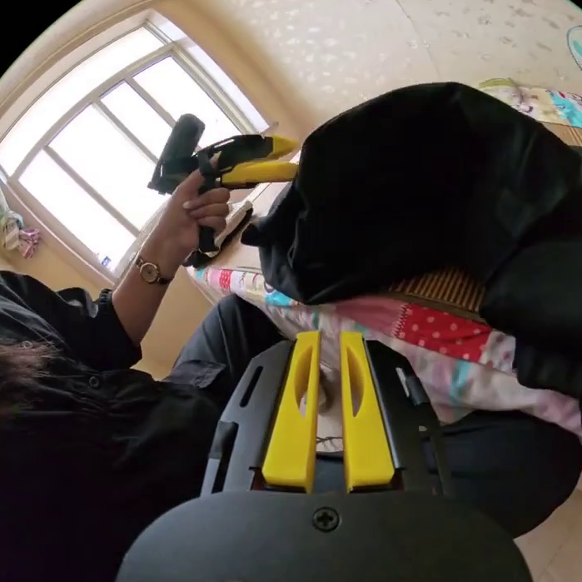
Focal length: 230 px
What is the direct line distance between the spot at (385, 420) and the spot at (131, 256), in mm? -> 1640 mm.
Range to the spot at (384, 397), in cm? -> 7.1 cm.
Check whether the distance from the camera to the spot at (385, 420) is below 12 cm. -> Yes.
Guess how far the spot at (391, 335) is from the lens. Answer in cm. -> 22.8 cm.
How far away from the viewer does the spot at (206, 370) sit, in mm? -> 351 mm.
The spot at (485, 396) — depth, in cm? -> 14.5 cm.
